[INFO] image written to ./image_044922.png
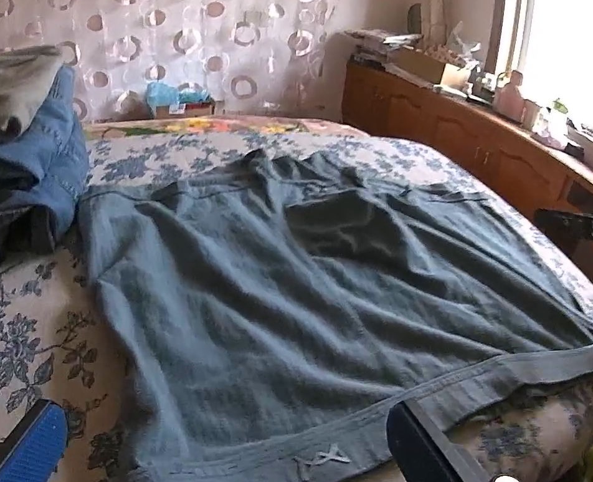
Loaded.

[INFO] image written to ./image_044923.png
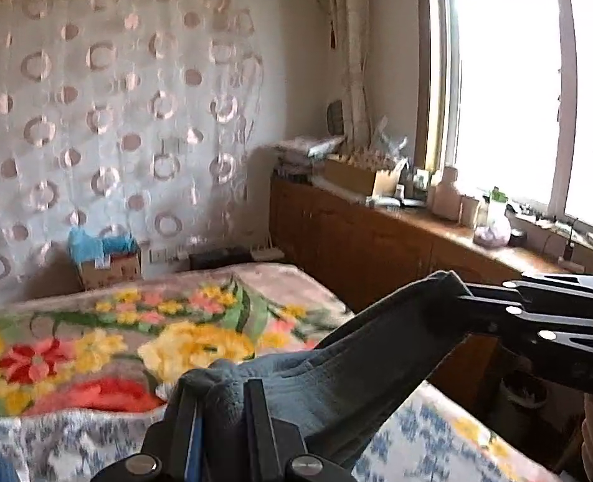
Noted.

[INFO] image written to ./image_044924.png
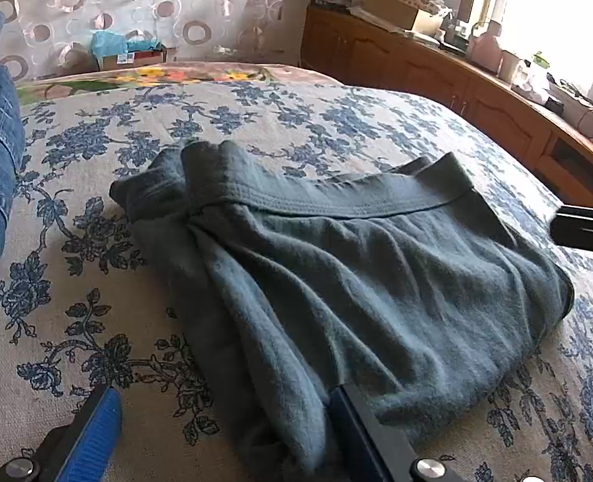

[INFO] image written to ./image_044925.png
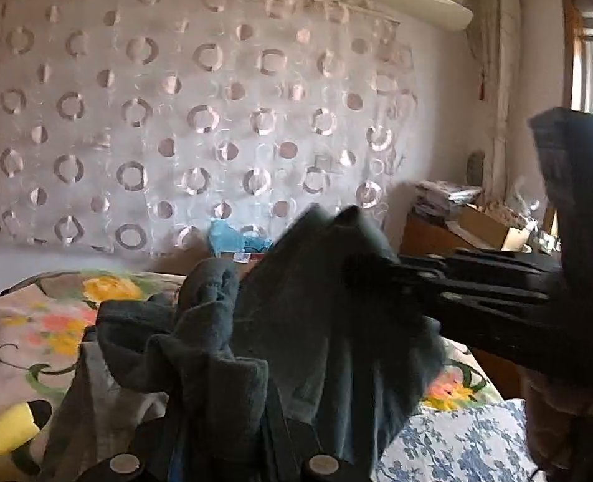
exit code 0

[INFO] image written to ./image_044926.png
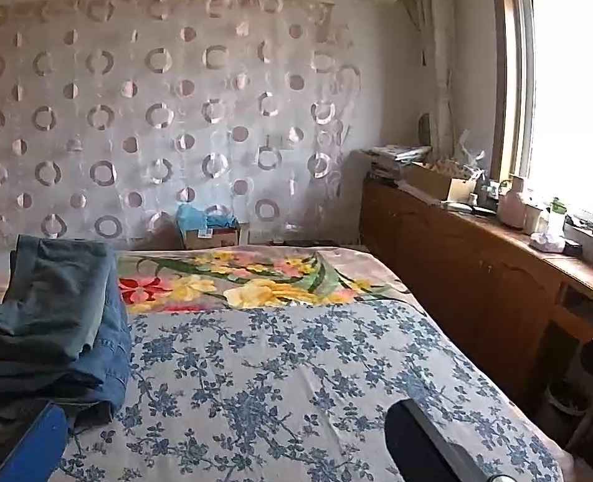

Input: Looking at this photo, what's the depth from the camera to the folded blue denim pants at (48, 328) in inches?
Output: 12.3
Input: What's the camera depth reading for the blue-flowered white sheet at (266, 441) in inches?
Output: 14.2
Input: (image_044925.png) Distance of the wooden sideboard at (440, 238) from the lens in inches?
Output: 82.0
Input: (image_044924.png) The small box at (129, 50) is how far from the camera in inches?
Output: 61.7
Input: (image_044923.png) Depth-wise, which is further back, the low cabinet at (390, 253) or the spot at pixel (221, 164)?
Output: spot at pixel (221, 164)
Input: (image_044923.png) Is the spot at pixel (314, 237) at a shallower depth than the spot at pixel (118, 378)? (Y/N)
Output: N.
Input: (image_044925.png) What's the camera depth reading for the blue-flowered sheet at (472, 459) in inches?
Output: 14.4
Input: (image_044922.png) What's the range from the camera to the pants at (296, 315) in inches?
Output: 8.5
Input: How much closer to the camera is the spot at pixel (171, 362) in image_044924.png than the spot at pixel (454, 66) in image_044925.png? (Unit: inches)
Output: 78.1
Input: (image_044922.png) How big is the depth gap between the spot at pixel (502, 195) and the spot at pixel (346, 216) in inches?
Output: 44.0
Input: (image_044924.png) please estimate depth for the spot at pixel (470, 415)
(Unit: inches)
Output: 5.5
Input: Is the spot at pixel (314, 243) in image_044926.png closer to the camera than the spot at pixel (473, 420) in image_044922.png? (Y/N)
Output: N.
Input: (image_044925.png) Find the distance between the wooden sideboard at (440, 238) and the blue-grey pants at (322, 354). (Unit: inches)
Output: 82.6
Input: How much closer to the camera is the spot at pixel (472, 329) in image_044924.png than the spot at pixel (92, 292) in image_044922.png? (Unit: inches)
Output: 1.6
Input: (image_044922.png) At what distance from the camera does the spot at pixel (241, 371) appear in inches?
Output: 6.9
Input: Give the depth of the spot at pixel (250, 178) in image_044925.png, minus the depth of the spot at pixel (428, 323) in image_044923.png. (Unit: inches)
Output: 71.7
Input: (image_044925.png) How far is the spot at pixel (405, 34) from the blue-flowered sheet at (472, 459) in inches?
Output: 87.0
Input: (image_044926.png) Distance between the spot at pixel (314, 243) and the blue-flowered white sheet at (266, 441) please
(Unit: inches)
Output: 84.6
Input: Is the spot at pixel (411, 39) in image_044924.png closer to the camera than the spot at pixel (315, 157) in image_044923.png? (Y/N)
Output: Y.
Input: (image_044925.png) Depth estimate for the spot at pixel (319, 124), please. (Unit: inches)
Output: 78.9
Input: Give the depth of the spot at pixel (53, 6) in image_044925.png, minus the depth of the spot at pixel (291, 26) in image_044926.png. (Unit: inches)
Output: -26.2
